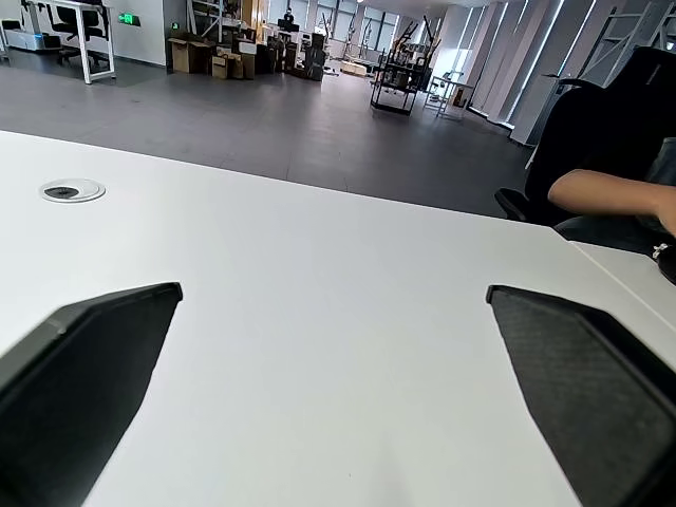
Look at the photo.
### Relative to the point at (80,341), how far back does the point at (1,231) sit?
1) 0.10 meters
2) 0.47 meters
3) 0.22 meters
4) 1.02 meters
3

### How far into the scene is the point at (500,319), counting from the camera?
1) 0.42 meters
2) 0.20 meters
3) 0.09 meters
3

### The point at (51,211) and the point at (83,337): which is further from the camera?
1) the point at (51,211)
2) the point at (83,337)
1

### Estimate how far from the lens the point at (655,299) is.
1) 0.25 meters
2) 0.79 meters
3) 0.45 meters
3

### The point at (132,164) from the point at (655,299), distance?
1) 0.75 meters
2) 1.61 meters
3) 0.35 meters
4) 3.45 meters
1

